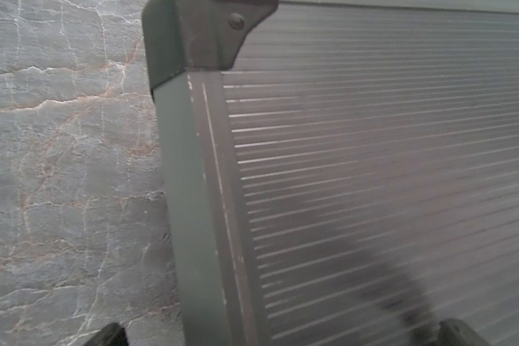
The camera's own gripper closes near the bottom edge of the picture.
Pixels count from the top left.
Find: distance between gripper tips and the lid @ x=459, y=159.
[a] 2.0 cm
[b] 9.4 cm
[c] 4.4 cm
b
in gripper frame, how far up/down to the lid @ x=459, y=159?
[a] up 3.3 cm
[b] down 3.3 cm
a
